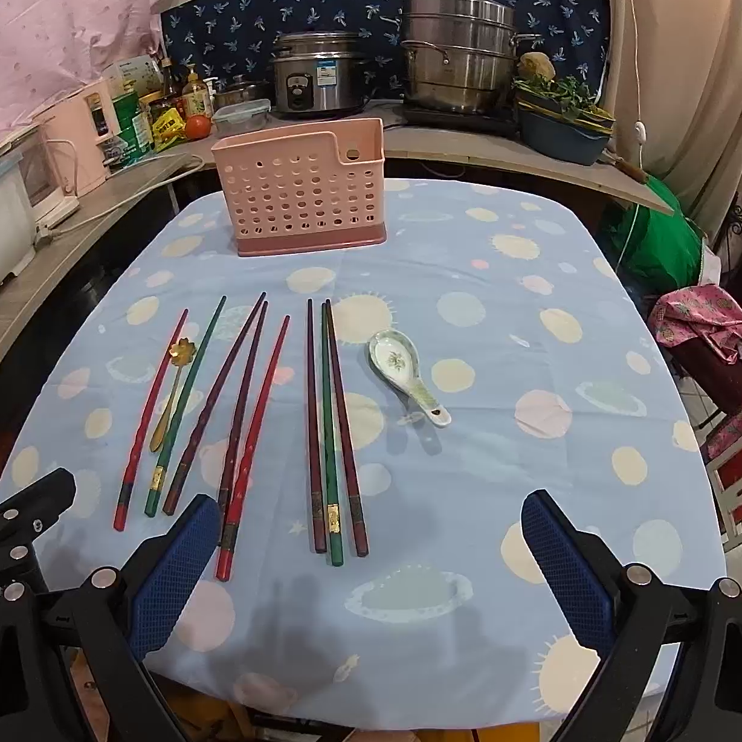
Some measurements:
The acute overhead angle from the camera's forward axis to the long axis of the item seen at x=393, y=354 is 13°.
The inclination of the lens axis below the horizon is 50°.
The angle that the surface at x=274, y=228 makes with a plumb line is 2°.
